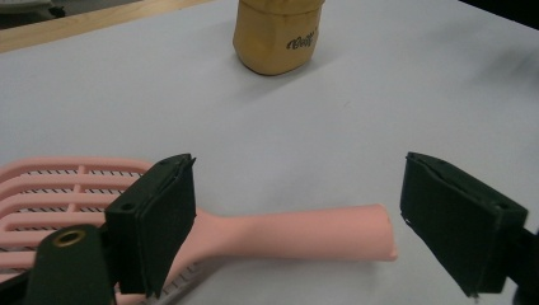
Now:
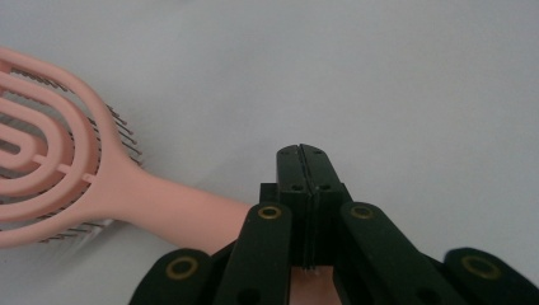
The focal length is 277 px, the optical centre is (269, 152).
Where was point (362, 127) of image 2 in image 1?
hidden
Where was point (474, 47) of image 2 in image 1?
[463, 162]
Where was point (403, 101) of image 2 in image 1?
hidden
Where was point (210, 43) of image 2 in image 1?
[264, 137]
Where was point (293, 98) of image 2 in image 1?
[328, 186]
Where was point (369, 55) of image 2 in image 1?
[384, 159]
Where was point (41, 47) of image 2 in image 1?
[134, 125]
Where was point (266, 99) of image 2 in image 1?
[307, 185]
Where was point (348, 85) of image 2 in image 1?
[370, 181]
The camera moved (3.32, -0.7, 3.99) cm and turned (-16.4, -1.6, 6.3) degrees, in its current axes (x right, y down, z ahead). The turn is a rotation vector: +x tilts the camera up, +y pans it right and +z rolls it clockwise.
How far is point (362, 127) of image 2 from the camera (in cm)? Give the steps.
Same point in image 1: hidden, so can't triangulate
Depth by eye: about 14.4 cm
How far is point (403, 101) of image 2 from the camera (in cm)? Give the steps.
Same point in image 1: hidden, so can't triangulate
Depth by eye: about 15.1 cm
